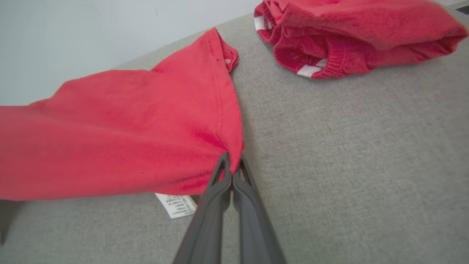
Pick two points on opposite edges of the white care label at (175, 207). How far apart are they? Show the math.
Physical size ≈ 1.8 cm
Edges: (175, 218), (177, 195)
Size in pixels = √((177 - 175)² + (218 - 195)²) = 23 px
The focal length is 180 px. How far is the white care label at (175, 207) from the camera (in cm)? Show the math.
Depth = focal length · physical size / size in pixels = 180 · 1.8 / 23 = 14.1 cm
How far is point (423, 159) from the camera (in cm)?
11.8
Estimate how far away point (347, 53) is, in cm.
14.6
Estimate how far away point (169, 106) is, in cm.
17.9
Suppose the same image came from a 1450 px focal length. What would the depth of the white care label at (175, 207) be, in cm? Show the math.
Depth = focal length · physical size / size in pixels = 1450 · 1.8 / 23 = 113.5 cm
